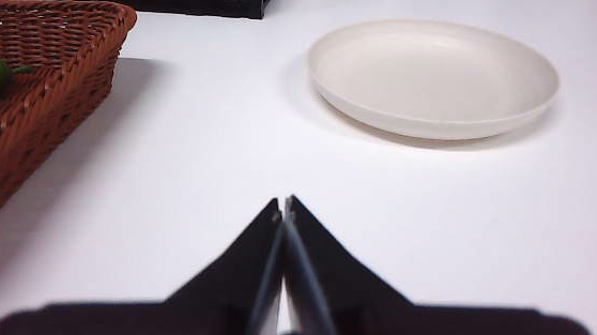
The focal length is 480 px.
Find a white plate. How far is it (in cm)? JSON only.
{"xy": [433, 76], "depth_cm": 42.9}
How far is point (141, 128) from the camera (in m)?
0.372
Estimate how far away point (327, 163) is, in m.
0.333
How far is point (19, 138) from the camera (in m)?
0.258
